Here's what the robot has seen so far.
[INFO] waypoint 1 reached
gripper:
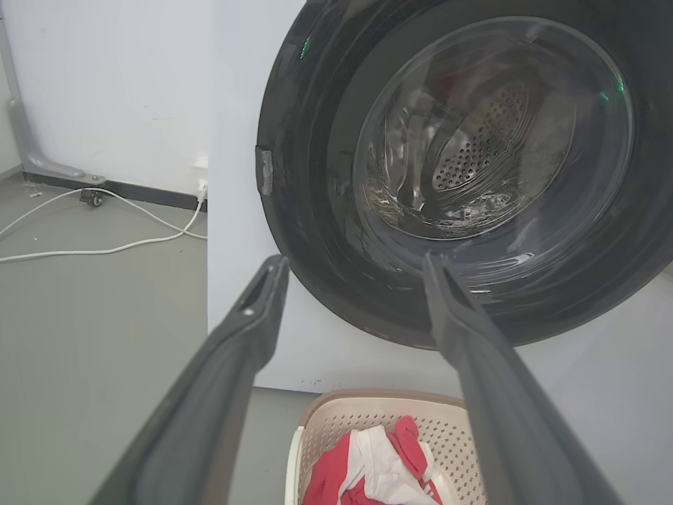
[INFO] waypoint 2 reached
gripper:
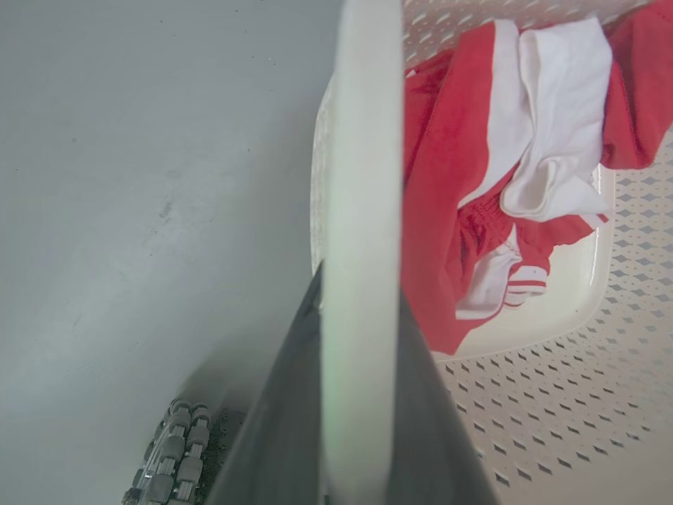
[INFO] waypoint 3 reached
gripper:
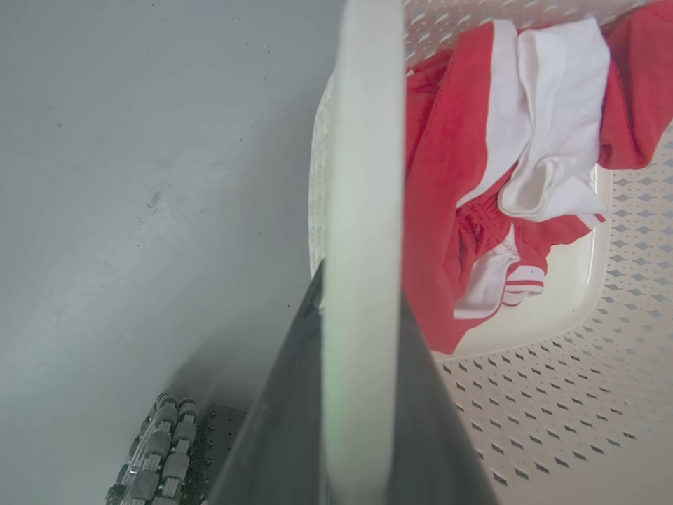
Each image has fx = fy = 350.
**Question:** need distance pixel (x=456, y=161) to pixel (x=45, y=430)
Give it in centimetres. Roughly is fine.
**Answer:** About 31 centimetres

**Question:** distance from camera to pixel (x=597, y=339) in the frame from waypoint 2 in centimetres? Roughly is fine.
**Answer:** About 27 centimetres

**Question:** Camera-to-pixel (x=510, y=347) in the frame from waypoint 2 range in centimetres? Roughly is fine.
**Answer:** About 27 centimetres

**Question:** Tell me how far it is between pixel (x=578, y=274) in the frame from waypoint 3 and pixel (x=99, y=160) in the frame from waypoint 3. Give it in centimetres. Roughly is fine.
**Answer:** About 37 centimetres

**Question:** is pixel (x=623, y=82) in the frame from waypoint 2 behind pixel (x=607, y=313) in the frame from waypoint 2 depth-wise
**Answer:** Nope

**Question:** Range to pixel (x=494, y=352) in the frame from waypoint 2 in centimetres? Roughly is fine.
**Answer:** About 27 centimetres

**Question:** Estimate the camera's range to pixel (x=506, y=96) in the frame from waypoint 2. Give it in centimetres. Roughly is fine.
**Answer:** About 15 centimetres

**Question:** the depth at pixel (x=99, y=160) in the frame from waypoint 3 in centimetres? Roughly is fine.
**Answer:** About 21 centimetres

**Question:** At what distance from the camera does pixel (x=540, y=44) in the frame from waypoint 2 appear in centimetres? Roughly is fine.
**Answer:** About 14 centimetres

